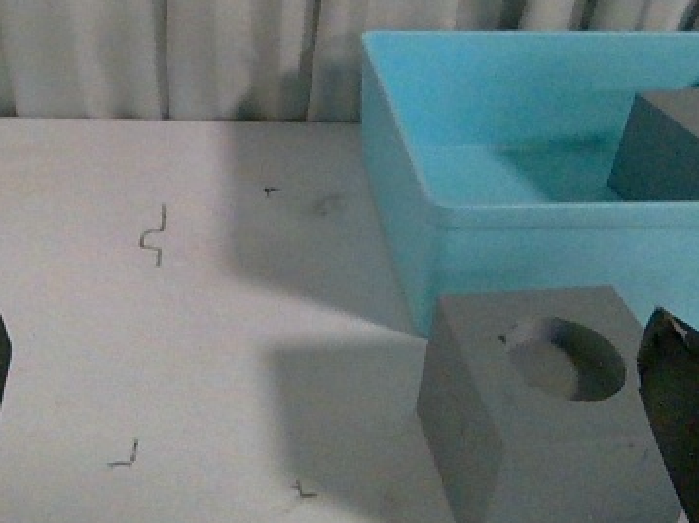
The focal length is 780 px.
camera-to-round-recess cube distance - 30.0 cm.
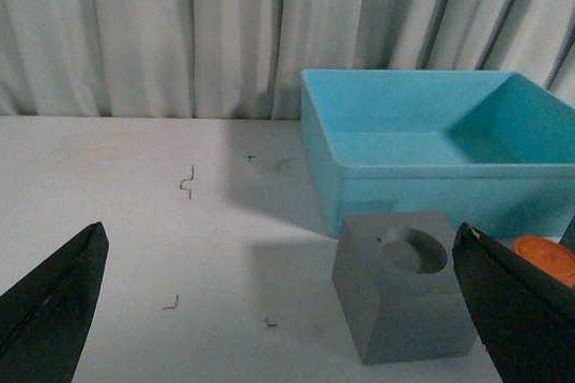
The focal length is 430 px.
camera-to-round-recess cube distance - 29.9 cm.
